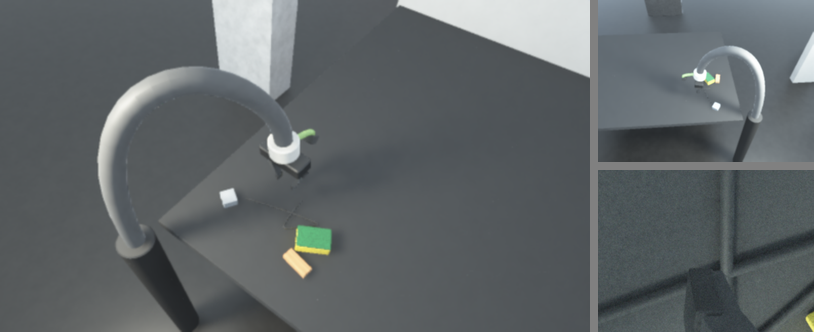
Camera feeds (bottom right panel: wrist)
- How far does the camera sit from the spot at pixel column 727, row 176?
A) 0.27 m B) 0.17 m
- B
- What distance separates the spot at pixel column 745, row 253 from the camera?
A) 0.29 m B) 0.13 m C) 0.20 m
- C
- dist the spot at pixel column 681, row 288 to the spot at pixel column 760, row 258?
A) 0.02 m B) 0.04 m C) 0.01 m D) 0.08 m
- B
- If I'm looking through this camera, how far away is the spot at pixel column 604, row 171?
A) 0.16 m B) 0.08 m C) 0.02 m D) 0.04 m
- A
